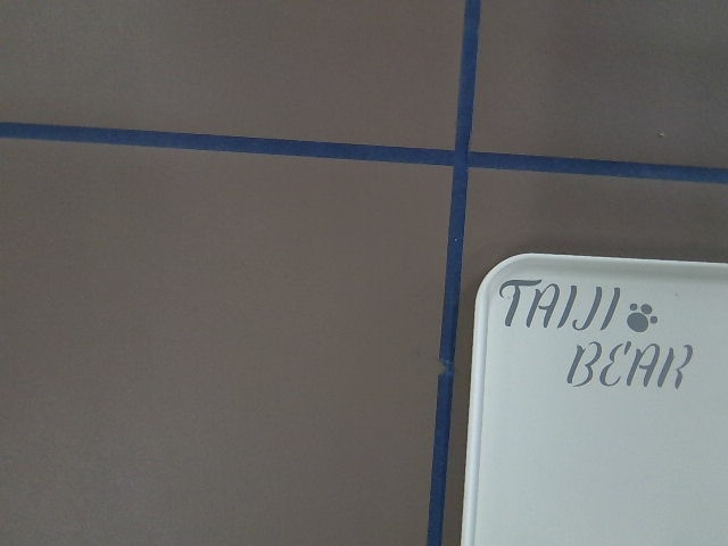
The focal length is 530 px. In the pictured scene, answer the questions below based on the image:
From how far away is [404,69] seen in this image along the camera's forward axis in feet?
1.106

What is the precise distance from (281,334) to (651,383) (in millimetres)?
245

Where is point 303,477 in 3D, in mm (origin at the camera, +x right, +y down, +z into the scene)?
(-41, 134, 351)

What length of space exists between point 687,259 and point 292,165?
264 mm

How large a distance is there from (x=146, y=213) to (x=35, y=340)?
11.1 cm

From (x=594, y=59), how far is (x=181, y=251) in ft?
0.958

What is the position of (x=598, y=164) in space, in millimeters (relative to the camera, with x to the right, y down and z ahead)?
(151, -72, 341)

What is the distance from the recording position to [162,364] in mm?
346

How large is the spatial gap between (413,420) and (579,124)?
0.721ft

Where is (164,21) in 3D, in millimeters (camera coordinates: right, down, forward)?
(-127, -162, 335)

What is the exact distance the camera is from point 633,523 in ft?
1.150

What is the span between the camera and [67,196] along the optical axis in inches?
13.40

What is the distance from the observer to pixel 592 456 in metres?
0.349

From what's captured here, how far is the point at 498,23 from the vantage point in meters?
0.336

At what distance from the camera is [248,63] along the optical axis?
0.336 meters

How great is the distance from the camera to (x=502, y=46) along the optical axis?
0.336m

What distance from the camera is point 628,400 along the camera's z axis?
34.8cm

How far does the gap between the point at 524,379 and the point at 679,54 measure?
0.759 ft
